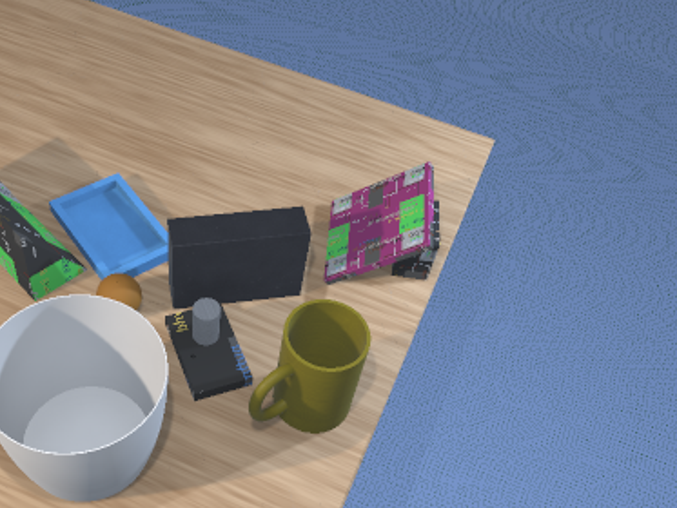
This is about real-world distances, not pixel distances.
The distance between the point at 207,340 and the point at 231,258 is 7.2cm.
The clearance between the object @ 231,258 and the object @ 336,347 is 7.5cm.
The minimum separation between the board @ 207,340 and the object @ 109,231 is 6.0cm.
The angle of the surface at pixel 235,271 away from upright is 0°.
